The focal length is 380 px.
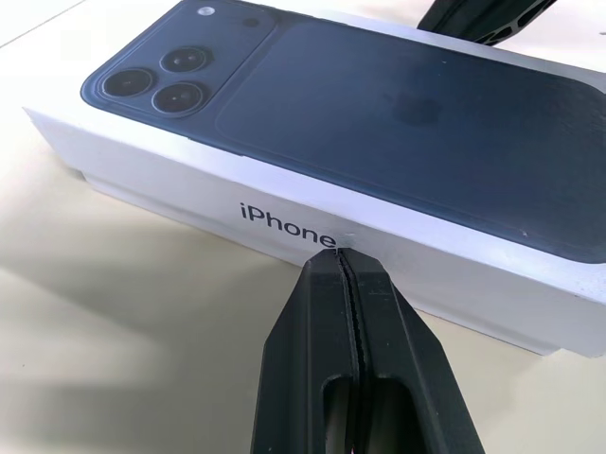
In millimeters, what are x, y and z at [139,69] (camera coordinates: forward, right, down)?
(113, -50, -49)

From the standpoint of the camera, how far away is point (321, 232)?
0.093m

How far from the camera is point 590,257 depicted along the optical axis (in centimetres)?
8.0

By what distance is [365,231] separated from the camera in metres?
0.087

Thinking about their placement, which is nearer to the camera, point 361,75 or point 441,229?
point 441,229

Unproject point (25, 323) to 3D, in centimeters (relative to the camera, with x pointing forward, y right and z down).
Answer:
(10.4, -7.9, 2.7)

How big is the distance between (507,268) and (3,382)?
5.01 inches

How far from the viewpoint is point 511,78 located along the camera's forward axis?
11.6 centimetres

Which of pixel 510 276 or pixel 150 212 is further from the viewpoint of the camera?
pixel 150 212

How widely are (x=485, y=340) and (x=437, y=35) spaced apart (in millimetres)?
105

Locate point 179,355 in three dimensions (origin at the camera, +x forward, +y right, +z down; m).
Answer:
(0.102, -0.034, 0.035)

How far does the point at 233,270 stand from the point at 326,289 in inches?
2.00

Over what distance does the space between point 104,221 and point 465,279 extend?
4.47 inches

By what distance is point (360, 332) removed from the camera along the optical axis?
0.207 ft

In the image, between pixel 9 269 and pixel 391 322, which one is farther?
pixel 9 269

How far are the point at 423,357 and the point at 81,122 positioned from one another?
0.337 ft

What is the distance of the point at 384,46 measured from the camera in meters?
0.123

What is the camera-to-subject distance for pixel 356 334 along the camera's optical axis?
0.209ft

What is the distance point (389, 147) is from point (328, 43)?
0.050m

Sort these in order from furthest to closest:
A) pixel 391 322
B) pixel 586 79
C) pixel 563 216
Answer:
1. pixel 586 79
2. pixel 563 216
3. pixel 391 322

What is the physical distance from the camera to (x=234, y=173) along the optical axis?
94mm

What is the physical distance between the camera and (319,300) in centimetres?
6.7

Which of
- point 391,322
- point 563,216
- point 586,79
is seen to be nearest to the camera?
point 391,322
